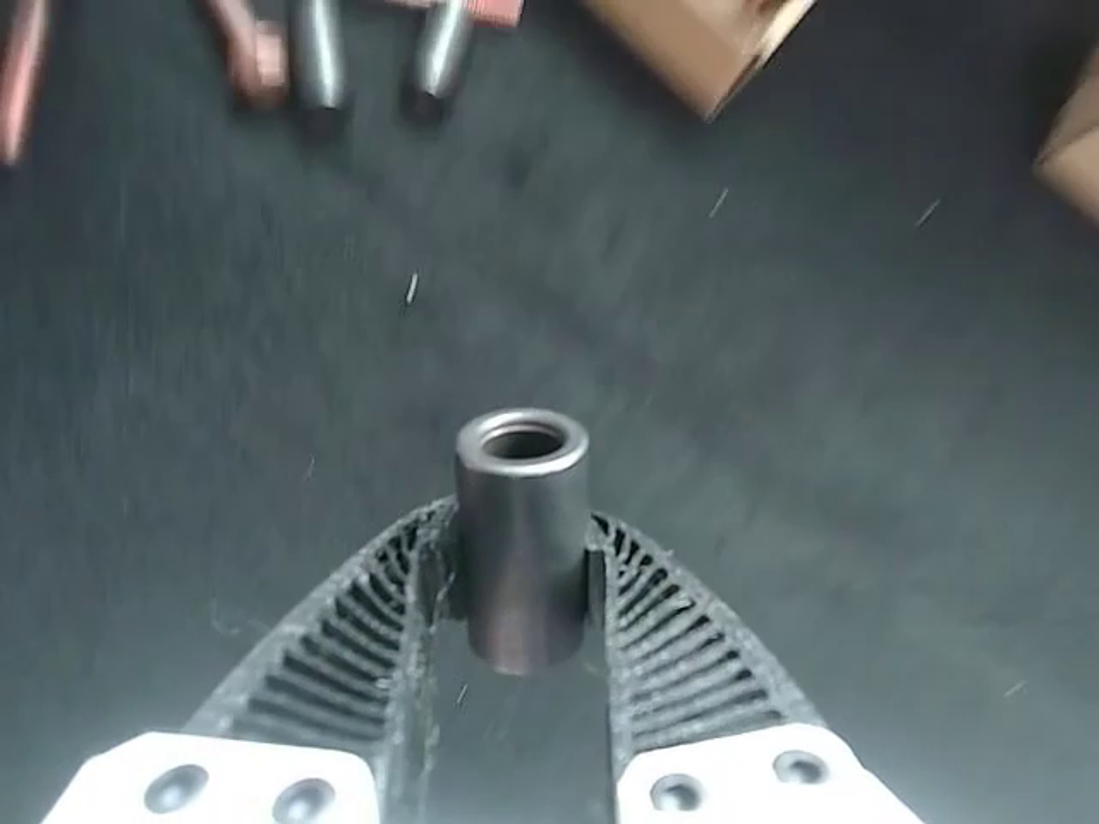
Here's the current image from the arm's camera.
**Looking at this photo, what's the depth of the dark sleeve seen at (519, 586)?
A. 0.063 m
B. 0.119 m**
B

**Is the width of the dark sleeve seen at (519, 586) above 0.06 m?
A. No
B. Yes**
A

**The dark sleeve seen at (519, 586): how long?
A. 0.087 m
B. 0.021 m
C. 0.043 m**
C

